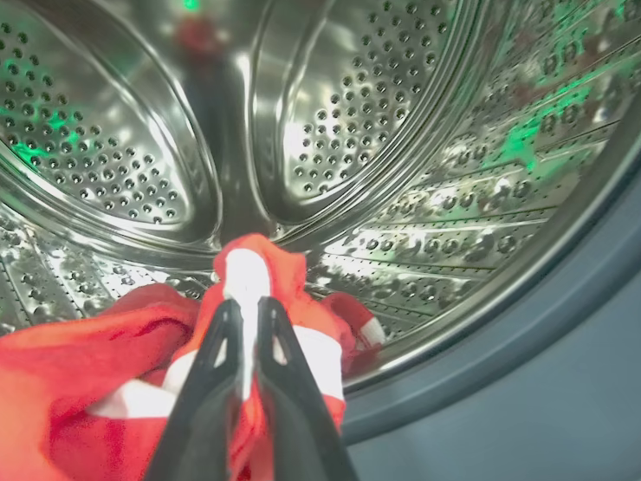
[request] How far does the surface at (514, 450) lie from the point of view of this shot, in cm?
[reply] Estimated at 13.2 cm.
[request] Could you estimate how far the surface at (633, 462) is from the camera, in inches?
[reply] Looks like 4.4 in.
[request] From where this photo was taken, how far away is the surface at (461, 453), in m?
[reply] I'd say 0.140 m.
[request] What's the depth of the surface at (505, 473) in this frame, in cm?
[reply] Its depth is about 13.0 cm.
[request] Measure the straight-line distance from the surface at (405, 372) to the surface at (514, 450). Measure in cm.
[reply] I get 4.6 cm.
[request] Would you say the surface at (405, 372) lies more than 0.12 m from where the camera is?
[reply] yes
